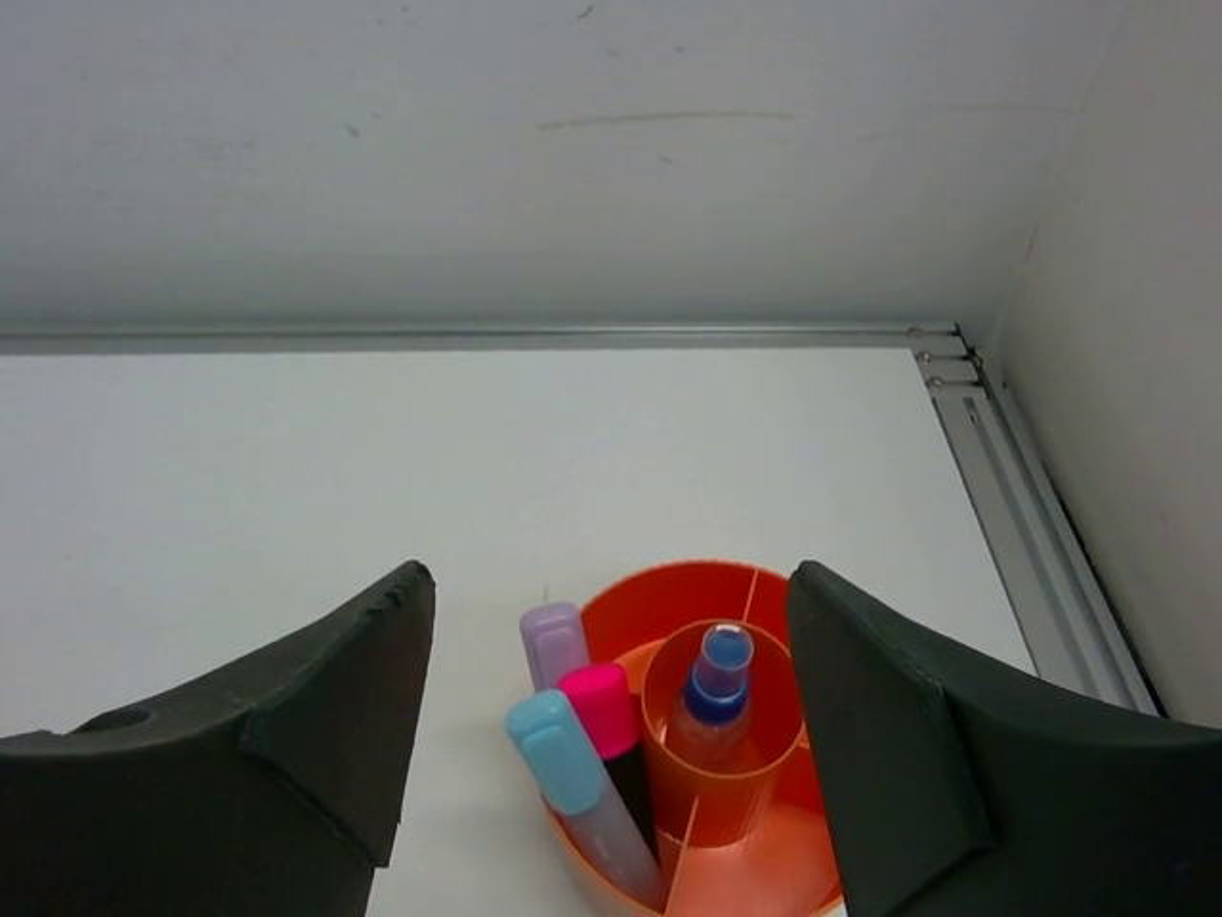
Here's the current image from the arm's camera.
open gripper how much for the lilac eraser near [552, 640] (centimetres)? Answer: 2.3
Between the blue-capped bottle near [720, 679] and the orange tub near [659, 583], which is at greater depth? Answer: orange tub
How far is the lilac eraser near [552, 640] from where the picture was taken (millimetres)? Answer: 279
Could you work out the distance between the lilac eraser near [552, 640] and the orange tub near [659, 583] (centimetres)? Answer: 7.8
